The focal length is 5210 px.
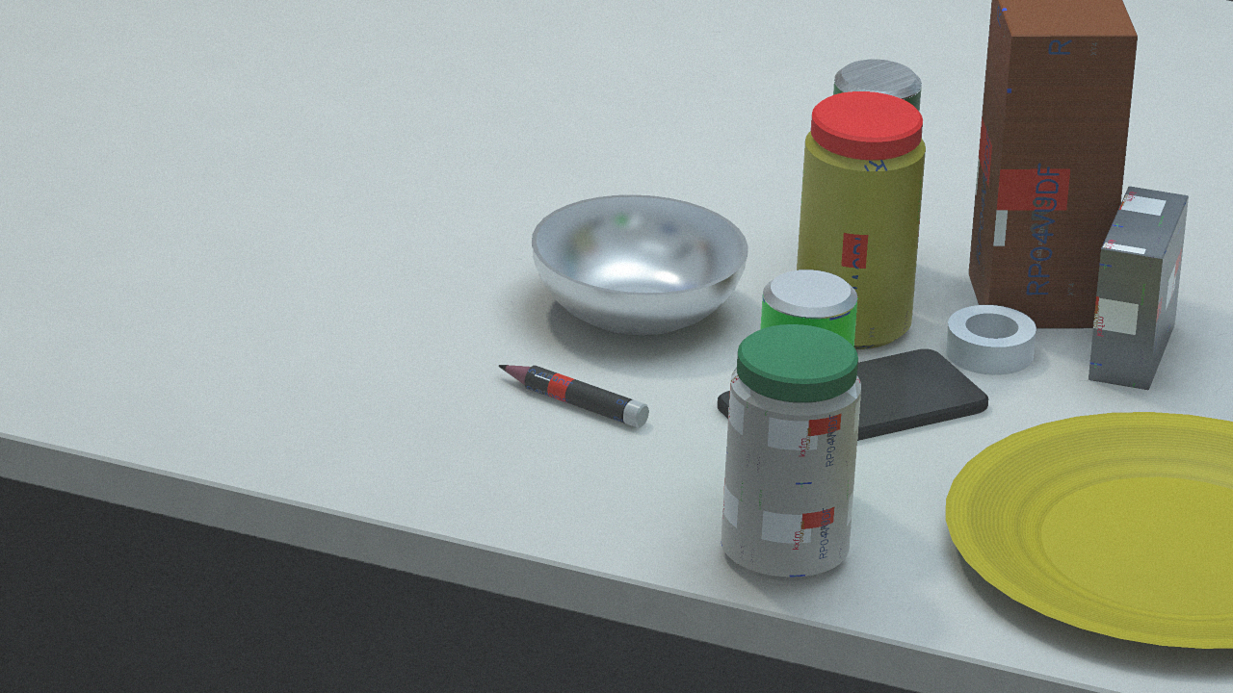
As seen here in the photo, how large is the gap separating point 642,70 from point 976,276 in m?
0.363

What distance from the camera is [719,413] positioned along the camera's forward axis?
10.033 feet

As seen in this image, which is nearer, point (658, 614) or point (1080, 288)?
point (658, 614)

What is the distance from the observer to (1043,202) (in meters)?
3.125

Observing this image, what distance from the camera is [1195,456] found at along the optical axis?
3017mm

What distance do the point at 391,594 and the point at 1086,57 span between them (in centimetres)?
112.1

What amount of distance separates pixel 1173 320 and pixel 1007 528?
28.7 cm

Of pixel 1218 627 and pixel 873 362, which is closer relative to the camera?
pixel 1218 627

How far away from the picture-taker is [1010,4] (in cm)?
310.7

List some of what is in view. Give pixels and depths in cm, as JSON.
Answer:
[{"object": "marker", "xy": [580, 394], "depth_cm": 304.7}, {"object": "jar", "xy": [865, 206], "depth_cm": 308.1}]

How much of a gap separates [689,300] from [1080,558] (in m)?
0.314

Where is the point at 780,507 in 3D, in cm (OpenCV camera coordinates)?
(9.0, 8.9, 286.6)

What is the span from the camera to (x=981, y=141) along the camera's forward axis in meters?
3.176

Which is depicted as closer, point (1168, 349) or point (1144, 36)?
point (1168, 349)

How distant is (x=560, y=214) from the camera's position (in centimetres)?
317.6

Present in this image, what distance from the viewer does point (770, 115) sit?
3.410 meters

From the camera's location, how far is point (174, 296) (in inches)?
124.24

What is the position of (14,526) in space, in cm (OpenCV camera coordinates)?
(-47.4, 14.2, 410.4)
